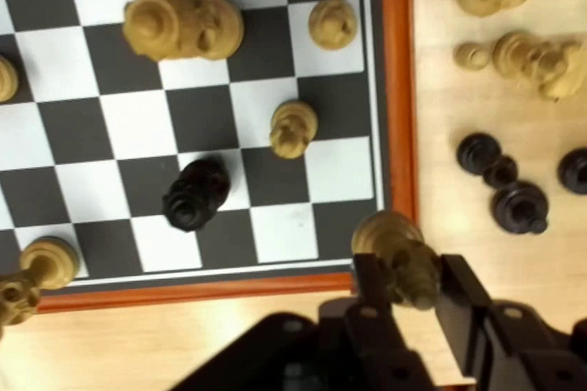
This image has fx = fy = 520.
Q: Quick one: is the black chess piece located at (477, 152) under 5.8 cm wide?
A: yes
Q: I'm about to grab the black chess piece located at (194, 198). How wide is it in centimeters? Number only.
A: 3
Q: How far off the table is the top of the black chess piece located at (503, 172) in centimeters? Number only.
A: 2
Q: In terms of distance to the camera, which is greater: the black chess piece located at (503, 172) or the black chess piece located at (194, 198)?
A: black chess piece located at (503, 172)
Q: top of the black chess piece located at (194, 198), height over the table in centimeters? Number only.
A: 9
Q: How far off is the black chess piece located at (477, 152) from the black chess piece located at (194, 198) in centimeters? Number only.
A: 18
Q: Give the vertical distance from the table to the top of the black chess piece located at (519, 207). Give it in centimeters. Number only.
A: 3
